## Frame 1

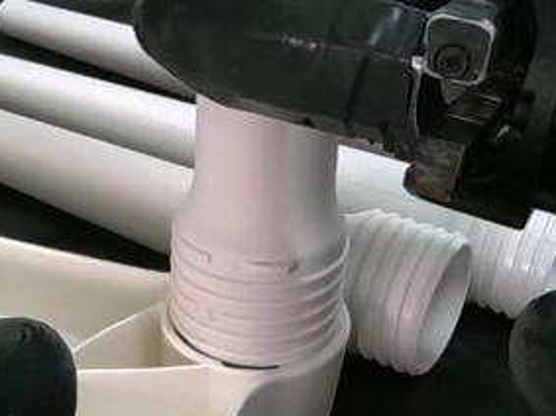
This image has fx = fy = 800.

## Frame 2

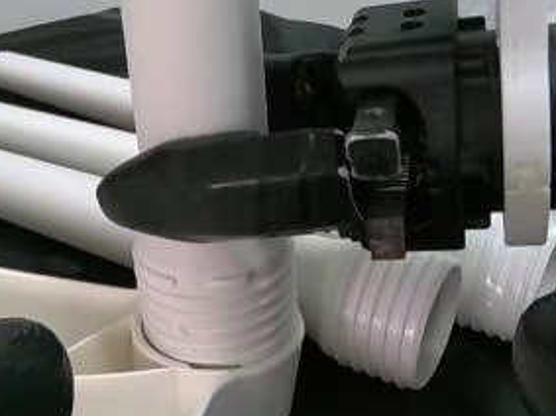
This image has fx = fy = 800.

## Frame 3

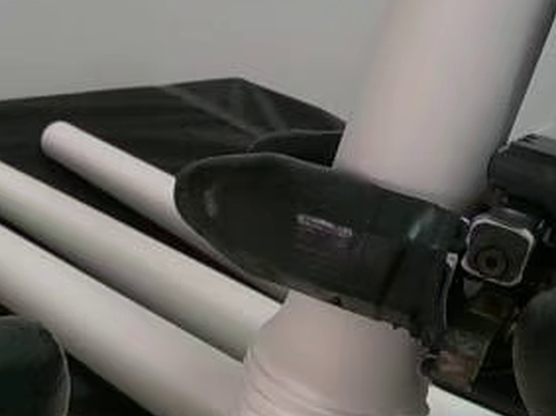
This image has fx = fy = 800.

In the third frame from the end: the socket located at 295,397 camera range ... 226 mm
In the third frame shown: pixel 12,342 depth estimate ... 86 mm
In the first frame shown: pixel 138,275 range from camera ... 253 mm
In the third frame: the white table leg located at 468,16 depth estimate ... 161 mm
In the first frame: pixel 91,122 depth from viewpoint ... 379 mm
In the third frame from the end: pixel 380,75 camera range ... 149 mm
